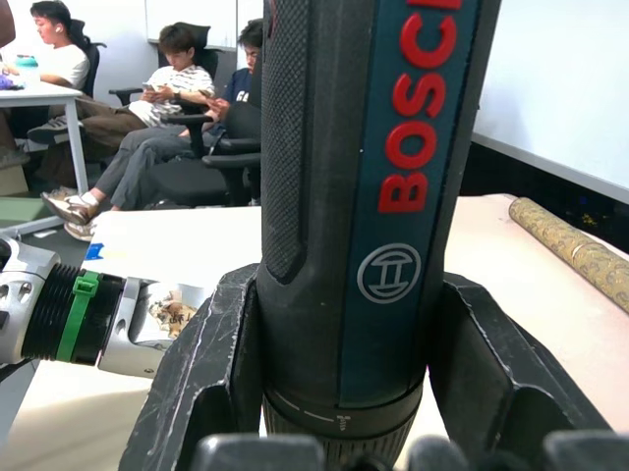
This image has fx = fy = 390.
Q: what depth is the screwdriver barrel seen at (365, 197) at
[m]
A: 0.059 m
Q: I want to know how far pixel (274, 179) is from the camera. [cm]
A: 6.3 cm
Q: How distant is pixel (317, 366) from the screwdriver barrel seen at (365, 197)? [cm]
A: 3.3 cm
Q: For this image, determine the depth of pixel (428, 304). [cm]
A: 7.2 cm
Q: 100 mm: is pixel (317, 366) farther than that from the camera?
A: no
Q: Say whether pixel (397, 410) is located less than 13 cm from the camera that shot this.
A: yes
